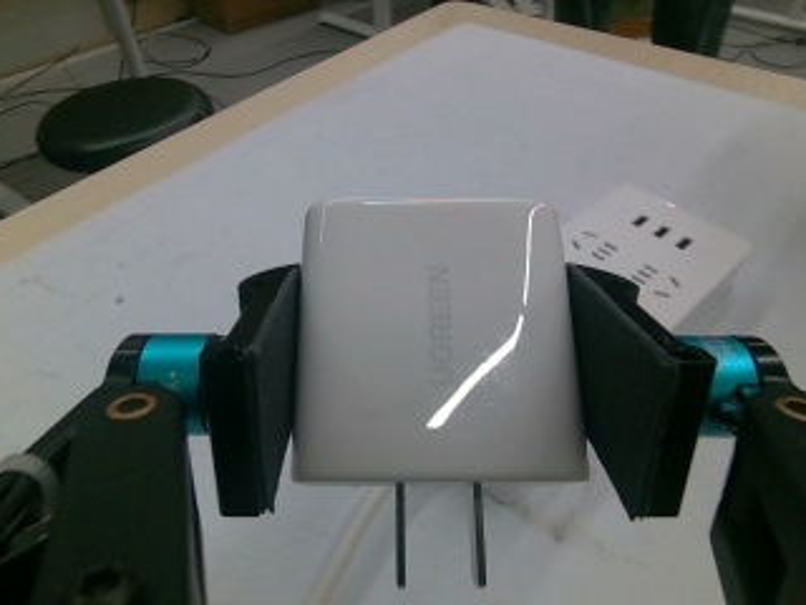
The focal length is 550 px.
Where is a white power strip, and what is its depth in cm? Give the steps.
Location: (633, 238)
Opposite edges: (592, 207), (713, 289)
Span in the image = √((713 - 592)² + (289 - 207)²) = 146 px
Real span ≈ 8.6 cm
Distance = focal length · real span / span in the image = 550 · 8.6 / 146 = 32.4 cm
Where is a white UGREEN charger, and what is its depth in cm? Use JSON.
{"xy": [439, 386], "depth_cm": 9.7}
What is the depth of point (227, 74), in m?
2.456
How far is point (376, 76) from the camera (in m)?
0.561
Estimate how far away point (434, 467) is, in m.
0.093
